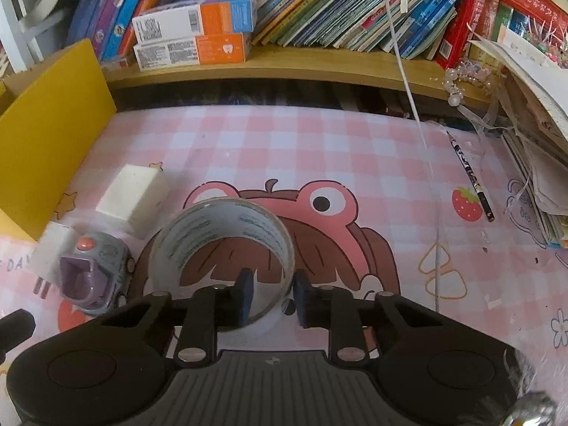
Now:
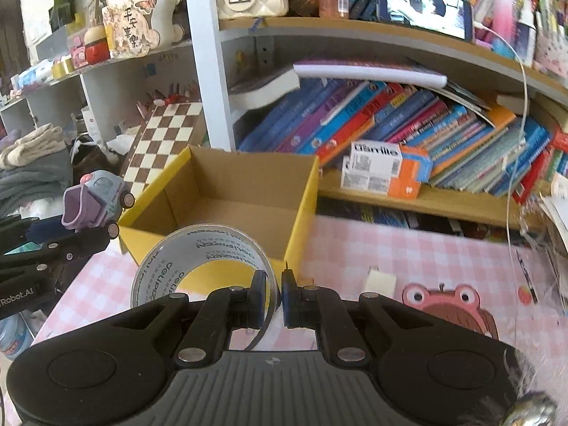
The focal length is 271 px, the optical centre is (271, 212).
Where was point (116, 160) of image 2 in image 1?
out of view
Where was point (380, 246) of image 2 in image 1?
[179, 134]
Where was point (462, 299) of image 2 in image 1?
[315, 207]
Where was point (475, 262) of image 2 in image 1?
[356, 146]
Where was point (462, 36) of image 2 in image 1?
out of view
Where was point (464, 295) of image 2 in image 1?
[320, 200]
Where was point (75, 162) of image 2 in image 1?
out of view
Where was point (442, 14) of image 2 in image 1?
out of view
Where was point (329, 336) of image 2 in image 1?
on the gripper
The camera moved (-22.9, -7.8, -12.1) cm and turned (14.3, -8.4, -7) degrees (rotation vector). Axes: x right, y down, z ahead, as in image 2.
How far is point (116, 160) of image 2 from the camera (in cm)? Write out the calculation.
In image 1: out of view, so can't triangulate
Estimated depth ~ 53.7 cm
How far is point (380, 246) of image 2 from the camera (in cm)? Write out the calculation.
In image 1: (179, 134)
Lens distortion: too large to triangulate
Estimated depth ~ 41.7 cm
